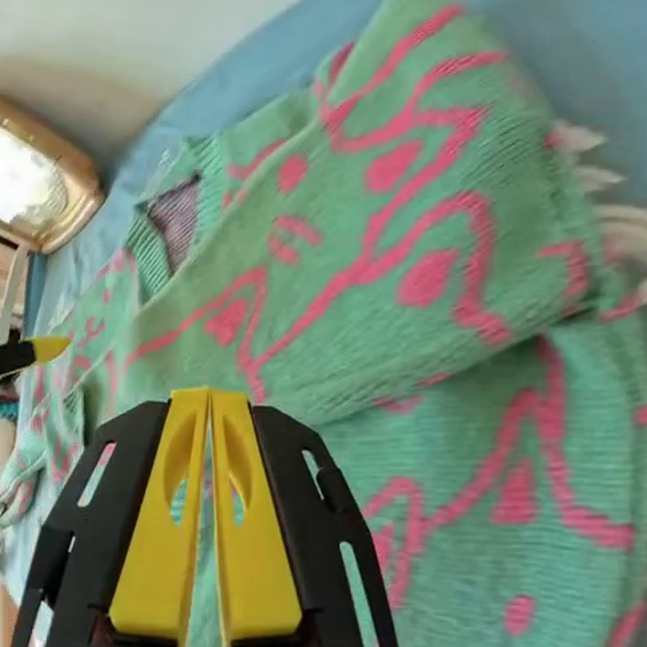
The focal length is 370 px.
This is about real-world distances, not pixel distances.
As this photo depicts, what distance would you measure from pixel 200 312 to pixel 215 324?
0.027 meters

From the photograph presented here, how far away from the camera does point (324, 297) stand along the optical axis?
11.15 inches

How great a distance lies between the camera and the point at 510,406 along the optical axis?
207 mm

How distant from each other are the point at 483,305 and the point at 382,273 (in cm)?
7.0

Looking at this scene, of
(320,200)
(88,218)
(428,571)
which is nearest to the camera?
(428,571)

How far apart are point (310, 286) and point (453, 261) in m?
0.112

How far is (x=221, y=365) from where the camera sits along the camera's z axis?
0.329 metres

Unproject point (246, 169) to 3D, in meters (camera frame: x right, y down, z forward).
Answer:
(-0.075, -0.171, 0.396)

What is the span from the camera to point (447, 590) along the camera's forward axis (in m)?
0.185

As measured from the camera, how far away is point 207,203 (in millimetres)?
447

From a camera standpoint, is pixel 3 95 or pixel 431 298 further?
pixel 3 95

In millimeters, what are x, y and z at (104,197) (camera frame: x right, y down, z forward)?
(-476, -314, 744)

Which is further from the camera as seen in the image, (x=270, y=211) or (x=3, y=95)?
(x=3, y=95)

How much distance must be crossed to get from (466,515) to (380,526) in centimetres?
5.8

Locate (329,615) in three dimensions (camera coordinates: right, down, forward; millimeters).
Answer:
(5, 51, 54)

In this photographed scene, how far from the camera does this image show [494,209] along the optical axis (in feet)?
0.707

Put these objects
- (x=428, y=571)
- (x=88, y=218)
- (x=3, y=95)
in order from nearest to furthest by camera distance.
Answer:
1. (x=428, y=571)
2. (x=3, y=95)
3. (x=88, y=218)

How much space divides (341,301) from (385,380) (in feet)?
0.218

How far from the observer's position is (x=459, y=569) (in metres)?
0.187

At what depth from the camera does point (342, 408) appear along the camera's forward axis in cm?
25.2

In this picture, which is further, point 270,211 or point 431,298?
point 270,211

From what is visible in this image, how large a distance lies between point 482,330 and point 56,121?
0.923 m

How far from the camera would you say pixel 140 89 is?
2.082 feet
